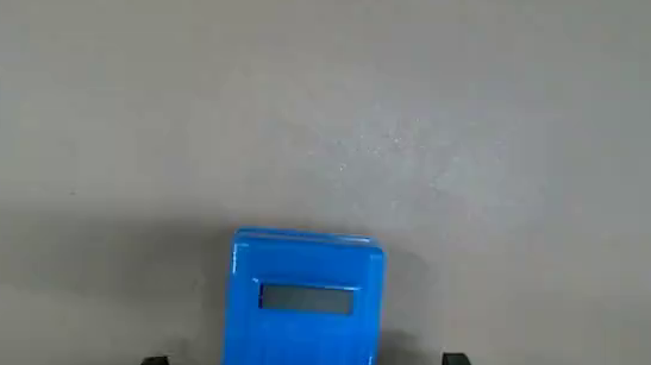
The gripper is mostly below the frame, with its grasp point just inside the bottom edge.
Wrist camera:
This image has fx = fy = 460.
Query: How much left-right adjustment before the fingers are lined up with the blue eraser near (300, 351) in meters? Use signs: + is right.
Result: -0.003
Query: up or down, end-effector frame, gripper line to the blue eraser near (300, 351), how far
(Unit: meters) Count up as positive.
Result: 0.004
